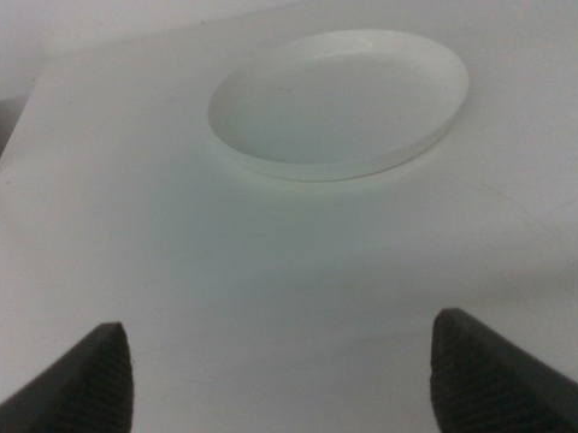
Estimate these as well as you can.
The camera's distance to the spot at pixel (x=500, y=274) comes out to twenty-seven centimetres.
From where the picture was taken, the spot at pixel (x=72, y=385) is about nine centimetres away.
Between the spot at pixel (x=514, y=336) and the spot at pixel (x=393, y=159), the one lying at greater depth is the spot at pixel (x=393, y=159).
The camera is separated from the spot at pixel (x=152, y=303) by twenty-nine centimetres.
In camera coordinates, the spot at pixel (x=204, y=397) has a depth of twenty-five centimetres.
The estimated depth of the spot at pixel (x=192, y=333) from the camera is twenty-seven centimetres.
